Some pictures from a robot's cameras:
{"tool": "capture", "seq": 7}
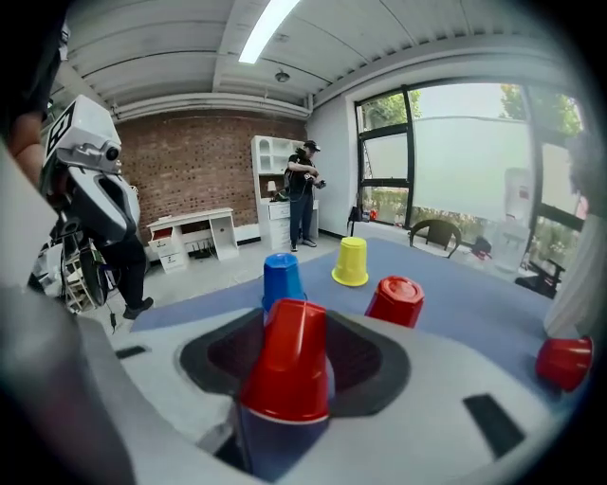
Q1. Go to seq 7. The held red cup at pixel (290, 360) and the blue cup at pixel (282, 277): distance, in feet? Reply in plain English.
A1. My estimate is 0.4 ft.

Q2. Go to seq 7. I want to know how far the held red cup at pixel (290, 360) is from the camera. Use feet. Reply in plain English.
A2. About 0.3 ft from the camera.

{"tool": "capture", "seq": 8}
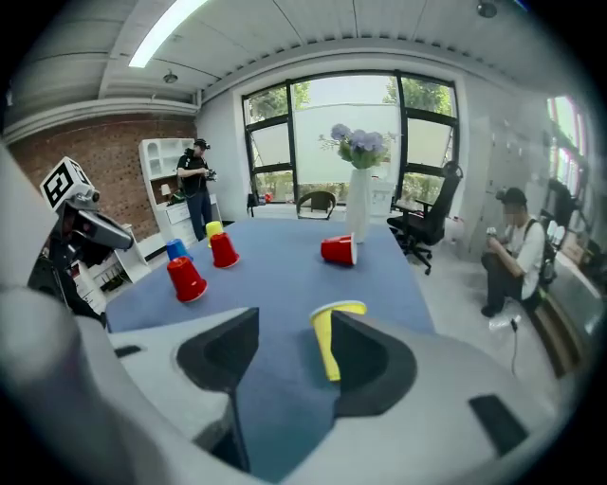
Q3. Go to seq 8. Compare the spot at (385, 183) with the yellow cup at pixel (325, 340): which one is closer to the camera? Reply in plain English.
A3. The yellow cup at pixel (325, 340) is the nearer one.

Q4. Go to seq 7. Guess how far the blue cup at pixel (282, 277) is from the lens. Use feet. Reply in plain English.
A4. Its depth is about 0.6 ft.

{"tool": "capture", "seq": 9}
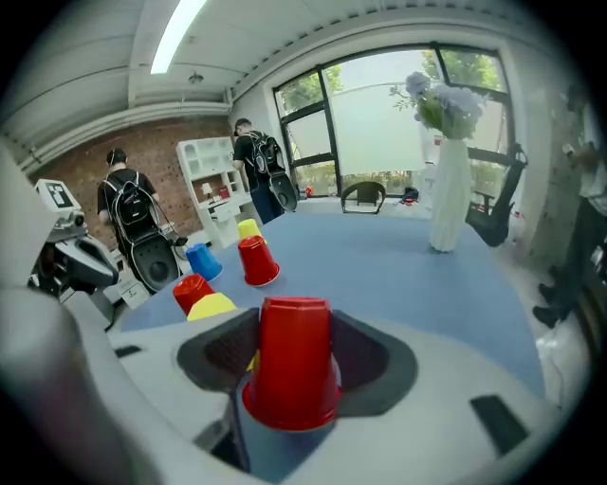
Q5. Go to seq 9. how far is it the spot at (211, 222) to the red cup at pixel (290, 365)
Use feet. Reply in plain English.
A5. Just about 7.8 ft.

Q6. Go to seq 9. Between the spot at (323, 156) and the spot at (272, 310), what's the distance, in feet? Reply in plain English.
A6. Somewhere around 8.4 ft.

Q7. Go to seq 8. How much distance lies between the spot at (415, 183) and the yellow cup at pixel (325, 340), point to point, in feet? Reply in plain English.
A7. Straight line: 8.8 ft.

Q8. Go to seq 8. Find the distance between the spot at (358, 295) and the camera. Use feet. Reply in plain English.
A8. 0.8 ft, roughly.

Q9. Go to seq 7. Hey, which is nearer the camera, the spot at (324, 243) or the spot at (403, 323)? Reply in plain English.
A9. The spot at (403, 323) sits closer.

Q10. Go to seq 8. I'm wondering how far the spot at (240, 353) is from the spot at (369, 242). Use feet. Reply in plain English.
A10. It comes to 1.5 ft.

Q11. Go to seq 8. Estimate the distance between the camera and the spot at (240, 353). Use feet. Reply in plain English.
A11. That's 0.2 ft.

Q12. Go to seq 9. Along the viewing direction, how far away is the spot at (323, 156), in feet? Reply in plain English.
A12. Roughly 7.0 ft from the viewpoint.

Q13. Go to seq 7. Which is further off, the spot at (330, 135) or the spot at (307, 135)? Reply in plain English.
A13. Farther: the spot at (307, 135)

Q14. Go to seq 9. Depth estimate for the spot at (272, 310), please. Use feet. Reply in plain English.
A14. Approximately 0.3 ft.

